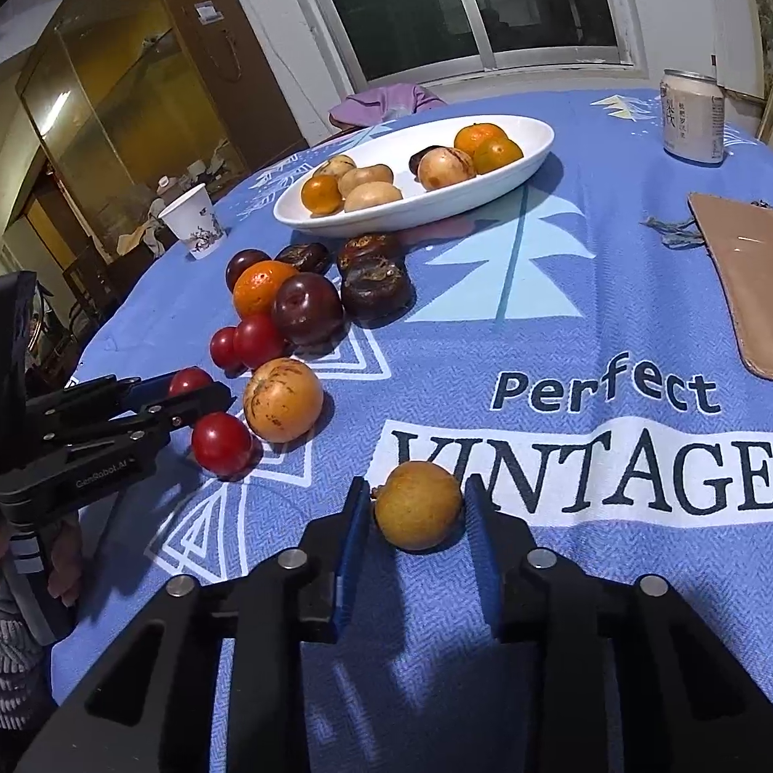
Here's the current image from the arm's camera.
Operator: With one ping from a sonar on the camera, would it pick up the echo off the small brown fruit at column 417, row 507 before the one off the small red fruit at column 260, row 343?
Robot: yes
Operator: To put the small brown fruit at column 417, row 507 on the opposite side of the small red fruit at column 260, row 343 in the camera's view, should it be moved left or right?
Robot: left
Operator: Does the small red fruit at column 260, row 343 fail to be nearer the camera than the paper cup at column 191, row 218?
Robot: no
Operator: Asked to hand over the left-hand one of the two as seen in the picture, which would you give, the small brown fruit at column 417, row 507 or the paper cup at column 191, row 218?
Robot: the paper cup
